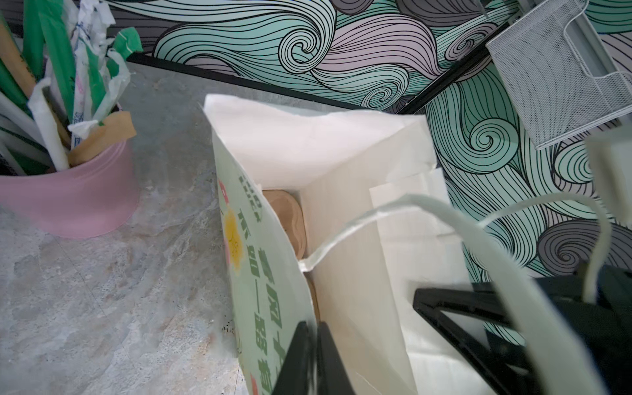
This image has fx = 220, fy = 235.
(1) How much distance lies between pixel (512,128) and pixel (491,187), point to point? I need it in m. Answer in JSON.
Solution: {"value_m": 0.153}
(2) Does pixel (485,59) sit beyond the 1 m mark from the camera? Answer in JSON.
Solution: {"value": false}
(3) What's the z-distance of pixel (512,128) from the camera? I need it in m. Answer in JSON.
Solution: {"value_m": 0.587}
(4) How far into the scene is pixel (92,235), counting from the camera? I need it in m. Answer in JSON.
Solution: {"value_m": 0.266}
(5) Please determine how far apart pixel (396,287) and pixel (69,225) are. I need it in m. Answer in JSON.
Solution: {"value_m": 0.328}
(6) Determine whether pixel (491,187) is positioned at a distance of less than 1 m from the camera. Answer in JSON.
Solution: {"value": true}
(7) Find the difference in distance from the camera, pixel (52,220) versus pixel (396,287). I need it in m. Answer in JSON.
Solution: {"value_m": 0.031}
